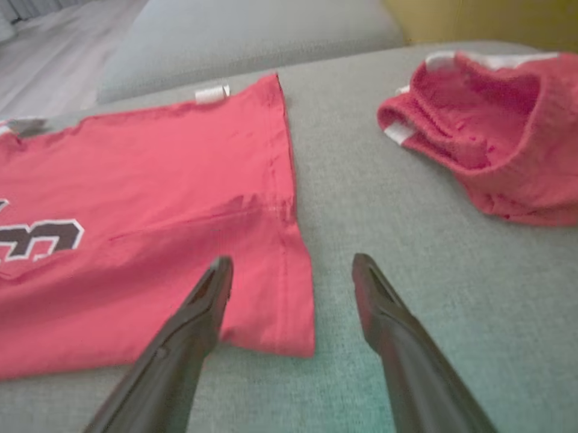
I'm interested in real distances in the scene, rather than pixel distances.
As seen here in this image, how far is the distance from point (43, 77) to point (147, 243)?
212.5cm

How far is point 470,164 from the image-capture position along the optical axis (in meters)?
0.168

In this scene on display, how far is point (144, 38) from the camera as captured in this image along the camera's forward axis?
554mm

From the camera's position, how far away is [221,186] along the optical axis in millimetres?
202

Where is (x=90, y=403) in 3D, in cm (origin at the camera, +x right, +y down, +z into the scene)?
(-9.2, 8.6, 12.7)

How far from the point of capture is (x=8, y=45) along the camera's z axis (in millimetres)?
2346

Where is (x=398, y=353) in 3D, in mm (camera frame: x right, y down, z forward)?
(26, 33, 68)

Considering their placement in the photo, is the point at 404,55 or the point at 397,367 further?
the point at 404,55

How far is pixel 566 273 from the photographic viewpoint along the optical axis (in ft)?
0.468

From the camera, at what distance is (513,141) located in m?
0.175

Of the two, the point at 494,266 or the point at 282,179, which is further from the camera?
the point at 282,179

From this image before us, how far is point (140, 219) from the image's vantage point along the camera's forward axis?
0.188 metres

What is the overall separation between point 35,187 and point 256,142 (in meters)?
0.177

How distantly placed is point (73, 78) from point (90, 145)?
1729mm

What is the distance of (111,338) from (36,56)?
105.50 inches

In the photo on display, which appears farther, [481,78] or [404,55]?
[404,55]

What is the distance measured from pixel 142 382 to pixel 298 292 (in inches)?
3.45

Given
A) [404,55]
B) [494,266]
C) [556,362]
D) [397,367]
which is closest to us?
[397,367]

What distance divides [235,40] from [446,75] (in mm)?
400

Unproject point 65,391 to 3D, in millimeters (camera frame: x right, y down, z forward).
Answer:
(-107, 84, 131)

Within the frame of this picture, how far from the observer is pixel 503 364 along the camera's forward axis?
12.1 centimetres

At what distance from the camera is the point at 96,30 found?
212.3 cm

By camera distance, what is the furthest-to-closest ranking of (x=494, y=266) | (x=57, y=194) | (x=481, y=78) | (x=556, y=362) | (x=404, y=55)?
1. (x=404, y=55)
2. (x=57, y=194)
3. (x=481, y=78)
4. (x=494, y=266)
5. (x=556, y=362)
